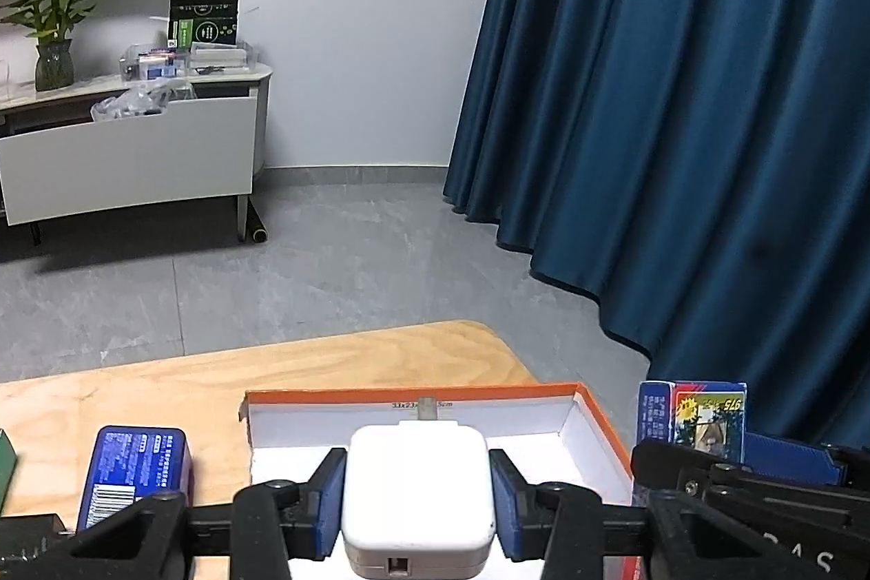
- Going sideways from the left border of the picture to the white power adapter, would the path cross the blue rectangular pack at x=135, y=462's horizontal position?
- Yes
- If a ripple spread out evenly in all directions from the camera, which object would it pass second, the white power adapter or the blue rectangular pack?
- The blue rectangular pack
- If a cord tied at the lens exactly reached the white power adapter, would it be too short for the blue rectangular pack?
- Yes
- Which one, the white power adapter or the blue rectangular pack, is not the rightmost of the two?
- The blue rectangular pack
